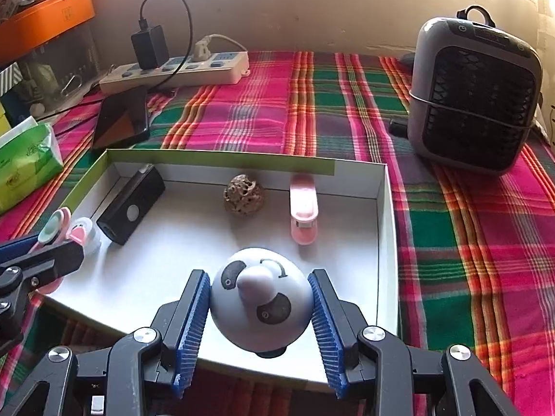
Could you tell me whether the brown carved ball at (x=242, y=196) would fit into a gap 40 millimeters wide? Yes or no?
yes
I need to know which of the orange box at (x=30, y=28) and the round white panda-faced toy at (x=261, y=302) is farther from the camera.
orange box
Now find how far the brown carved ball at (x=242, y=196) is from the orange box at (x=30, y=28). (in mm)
496
